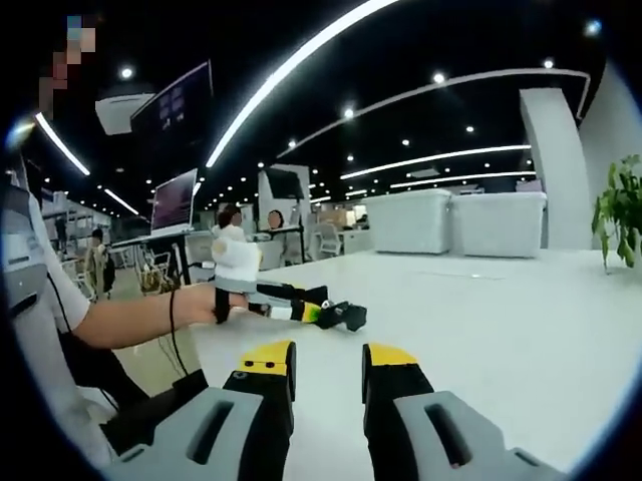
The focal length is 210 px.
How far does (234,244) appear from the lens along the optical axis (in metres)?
0.270

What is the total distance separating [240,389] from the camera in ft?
0.198

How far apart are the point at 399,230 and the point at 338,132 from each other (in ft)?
12.867

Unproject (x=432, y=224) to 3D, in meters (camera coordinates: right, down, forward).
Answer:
(0.426, -0.071, 0.808)

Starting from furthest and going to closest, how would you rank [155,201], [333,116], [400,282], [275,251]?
[333,116] > [275,251] > [155,201] > [400,282]

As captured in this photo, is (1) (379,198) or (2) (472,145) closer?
(1) (379,198)

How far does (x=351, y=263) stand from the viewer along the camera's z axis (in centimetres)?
82.4

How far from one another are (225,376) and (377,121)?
4.435 m

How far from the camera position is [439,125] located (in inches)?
137.96

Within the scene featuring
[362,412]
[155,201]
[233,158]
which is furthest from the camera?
[233,158]

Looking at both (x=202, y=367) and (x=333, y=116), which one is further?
(x=333, y=116)

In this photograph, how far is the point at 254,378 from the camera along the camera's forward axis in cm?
6.9

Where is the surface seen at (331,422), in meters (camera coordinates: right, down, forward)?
(0.001, 0.144, 0.124)

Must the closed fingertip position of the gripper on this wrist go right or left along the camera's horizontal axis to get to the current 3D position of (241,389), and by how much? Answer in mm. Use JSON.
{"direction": "left", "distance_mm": 45}

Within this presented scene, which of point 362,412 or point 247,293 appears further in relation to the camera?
point 247,293

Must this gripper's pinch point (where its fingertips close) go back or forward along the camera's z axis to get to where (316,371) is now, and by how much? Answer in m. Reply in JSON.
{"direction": "forward", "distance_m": 0.070}

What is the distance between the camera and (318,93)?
2.684m

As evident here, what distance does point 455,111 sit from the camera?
2.897 metres

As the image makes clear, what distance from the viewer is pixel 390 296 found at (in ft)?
1.365

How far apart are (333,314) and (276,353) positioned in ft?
0.712

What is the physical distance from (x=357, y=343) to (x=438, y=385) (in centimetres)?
12.5

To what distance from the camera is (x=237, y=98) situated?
2.362m

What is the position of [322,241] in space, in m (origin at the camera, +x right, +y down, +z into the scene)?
(-0.144, -0.020, 3.896)

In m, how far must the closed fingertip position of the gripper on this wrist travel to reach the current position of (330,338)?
0.164

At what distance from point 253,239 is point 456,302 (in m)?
2.438

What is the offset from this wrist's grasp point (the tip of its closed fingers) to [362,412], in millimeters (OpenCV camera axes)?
(16, 87, 5)

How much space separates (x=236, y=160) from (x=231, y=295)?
5.265 meters
